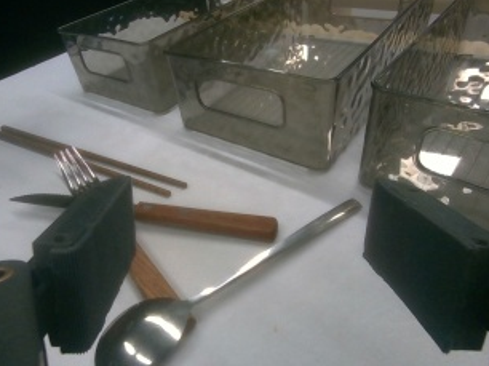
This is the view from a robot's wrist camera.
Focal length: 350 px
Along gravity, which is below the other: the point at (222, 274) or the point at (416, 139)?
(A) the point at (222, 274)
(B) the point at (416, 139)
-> (A)
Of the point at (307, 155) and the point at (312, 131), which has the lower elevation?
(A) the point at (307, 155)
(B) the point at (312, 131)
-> (A)
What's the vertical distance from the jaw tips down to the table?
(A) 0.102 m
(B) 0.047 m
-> (A)
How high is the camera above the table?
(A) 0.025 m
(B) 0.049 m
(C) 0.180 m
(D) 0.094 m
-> (C)
